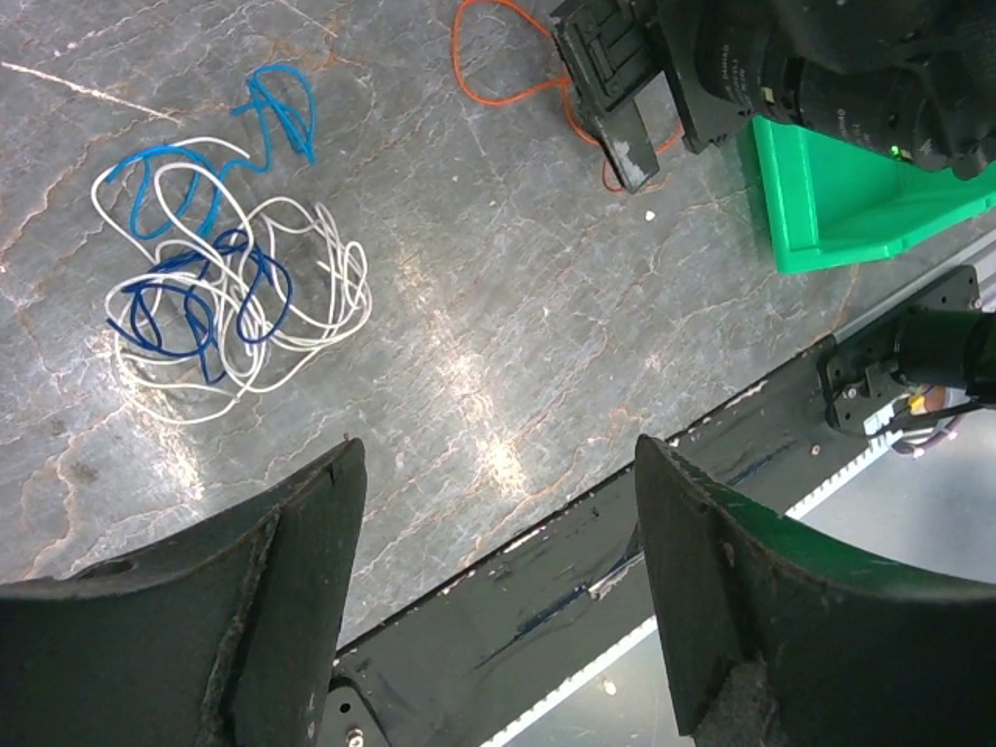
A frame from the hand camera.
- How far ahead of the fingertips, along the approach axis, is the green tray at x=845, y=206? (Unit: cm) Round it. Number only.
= 32
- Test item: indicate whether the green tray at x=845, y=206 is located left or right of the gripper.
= right
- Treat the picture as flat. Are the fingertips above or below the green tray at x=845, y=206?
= below
